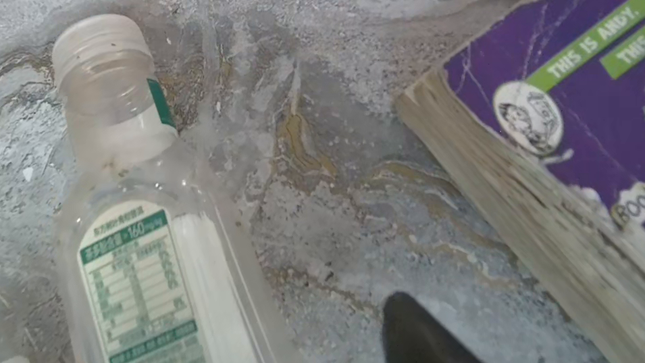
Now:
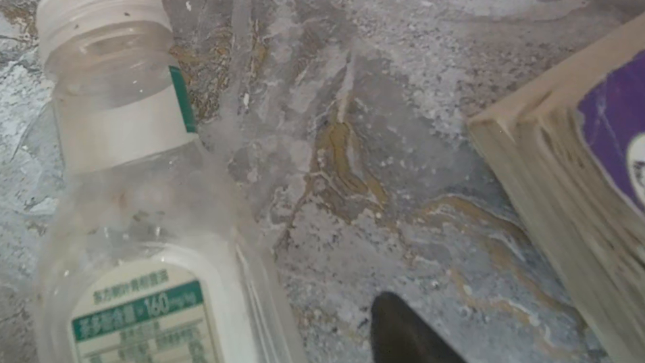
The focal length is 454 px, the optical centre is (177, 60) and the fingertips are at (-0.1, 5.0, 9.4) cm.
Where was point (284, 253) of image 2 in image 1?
[259, 224]
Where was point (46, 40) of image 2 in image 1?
[59, 73]
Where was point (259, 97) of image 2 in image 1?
[228, 103]
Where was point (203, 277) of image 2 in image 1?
[168, 208]
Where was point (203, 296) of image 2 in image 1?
[167, 220]
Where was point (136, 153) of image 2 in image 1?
[124, 139]
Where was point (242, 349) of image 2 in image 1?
[198, 255]
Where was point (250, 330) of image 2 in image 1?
[205, 243]
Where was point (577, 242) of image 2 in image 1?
[480, 179]
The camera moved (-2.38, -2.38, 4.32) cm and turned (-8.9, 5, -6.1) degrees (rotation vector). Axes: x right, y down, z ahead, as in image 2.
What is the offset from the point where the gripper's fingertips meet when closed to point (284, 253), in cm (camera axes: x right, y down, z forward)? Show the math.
Match in image 1: (259, 224)
Lens distortion: small
Corrected for the turn = (259, 224) rotated by (8.9, -5, 6.1) degrees = (203, 152)
Disparity in y = 152 - 253 = -101 px
Pixels from centre = 152 - 60 = 92 px
Depth = (focal length * move down - pixels from centre * move ahead) / disparity = (454 * (-2.38) - 92 * 4.32) / (-101) = (-1080.52 - 397.44) / (-101) = -1477.96 / (-101) = 14.6 cm
Right of the camera: about 3.5 cm
Down from the camera: about 5.9 cm
Offset = (right, down, depth) - fingertips = (3.5, 5.9, 14.6) - (-0.1, 5.0, 9.4) = (3.6, 0.9, 5.2) cm
Between the fingers? no
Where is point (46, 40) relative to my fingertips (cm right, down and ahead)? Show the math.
Match in image 1: (59, 73)
Lens distortion: small
Corrected for the turn = (59, 73) rotated by (8.9, -5, 6.1) degrees = (17, -14)
Disparity in y = -14 - 40 = -54 px
Pixels from centre = -14 - 60 = -74 px
Depth = (focal length * move down - pixels from centre * move ahead) / disparity = (454 * (-2.38) - (-74) * 4.32) / (-54) = (-1080.52 - (-319.68)) / (-54) = -760.84 / (-54) = 14.1 cm
Right of the camera = (x - centre x) * depth / focal length = (46 - 177) * 14.1 / 454 = -4.1 cm
Down from the camera = (y - centre y) * depth / focal length = (40 - 60) * 14.1 / 454 = -0.6 cm
Offset = (right, down, depth) - fingertips = (-4.1, -0.6, 14.1) - (-0.1, 5.0, 9.4) = (-4.0, -5.6, 4.7) cm
Between the fingers? no
